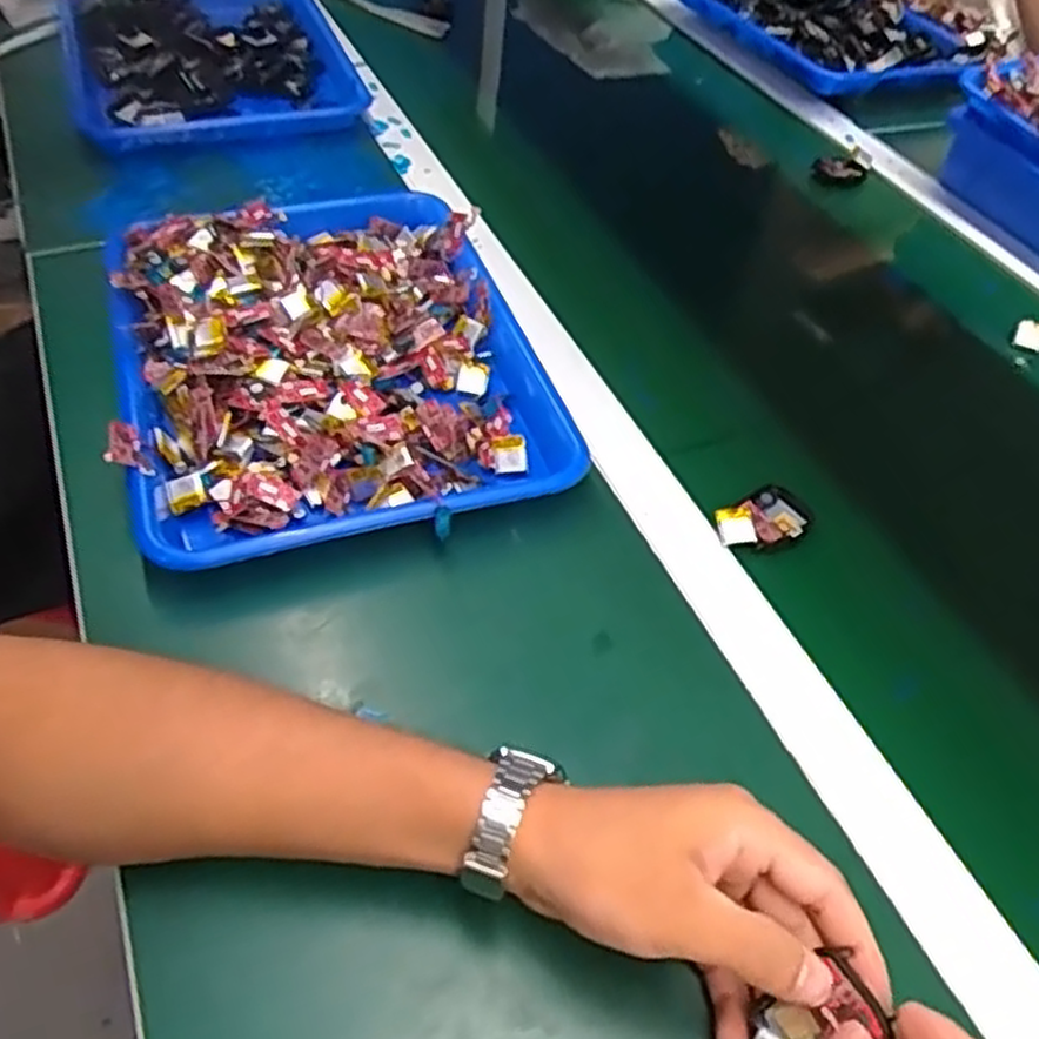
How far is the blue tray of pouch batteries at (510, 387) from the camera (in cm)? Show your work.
Opposite edges: (129, 507), (580, 434)
Physical span ≈ 29.1 cm
Apparent span = √((580 − 129)² + (507 − 434)²) = 457 px
Focal length ≈ 900 px
Distance from the camera = focal length × physical span / apparent span = 900 × 29.1 / 457 = 57.3 cm
